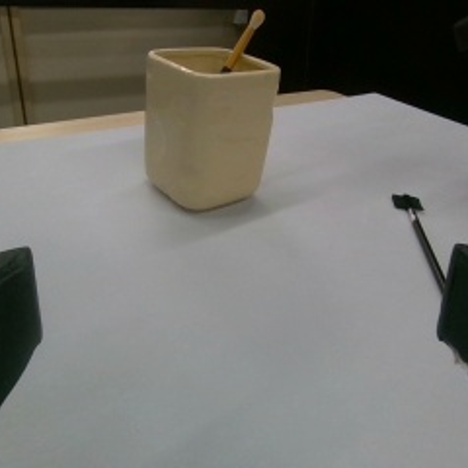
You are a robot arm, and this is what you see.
Does the cup have a width smaller than 0.07 meters?
(1) Yes
(2) No
Answer:
(2) No
From the wooden stick @ <233, 59>, in which camera directions and by how much does the cup @ <209, 106> lie? Left/right, up/down, forward/back please.
(1) 0.021 meters left / 0.055 meters up / 0.054 meters back
(2) 0.021 meters right / 0.055 meters up / 0.054 meters back
(3) 0.021 meters left / 0.055 meters down / 0.054 meters back
(4) 0.021 meters right / 0.055 meters down / 0.054 meters back
Answer:
(3) 0.021 meters left / 0.055 meters down / 0.054 meters back
